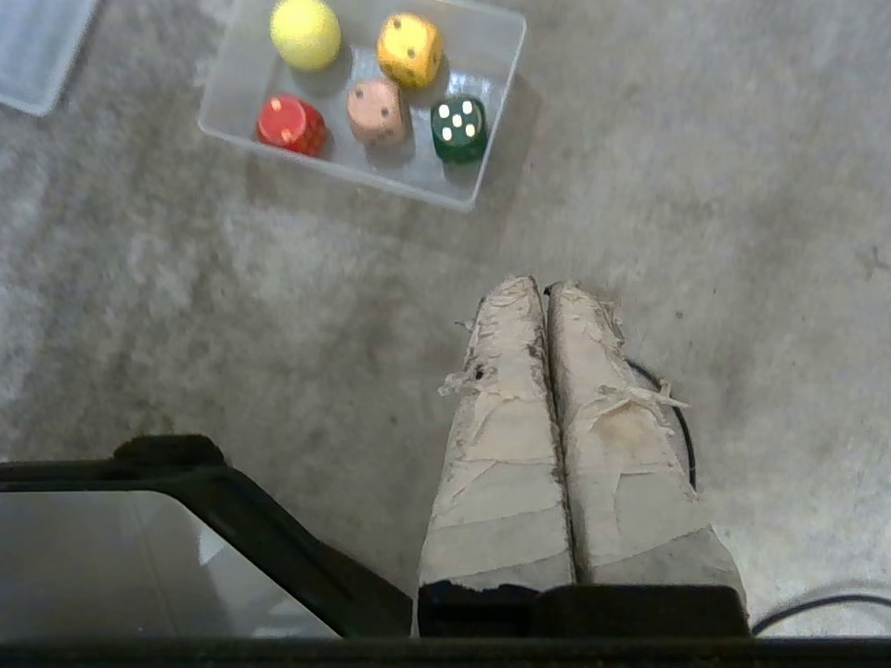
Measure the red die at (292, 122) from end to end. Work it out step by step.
True size: about 6.2 cm
Opposite edges: (259, 114), (326, 132)
Size in pixels = sqrt((326 - 259)^2 + (132 - 114)^2) = 69 px
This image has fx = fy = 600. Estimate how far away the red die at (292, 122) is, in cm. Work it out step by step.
Depth = focal length * true size / size in pixels = 600 * 6.2 / 69 = 53.9 cm
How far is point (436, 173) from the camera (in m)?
0.601
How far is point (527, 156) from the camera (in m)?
0.598
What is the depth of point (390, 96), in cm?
55.5
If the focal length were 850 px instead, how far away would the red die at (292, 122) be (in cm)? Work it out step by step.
Depth = focal length * true size / size in pixels = 850 * 6.2 / 69 = 76.4 cm
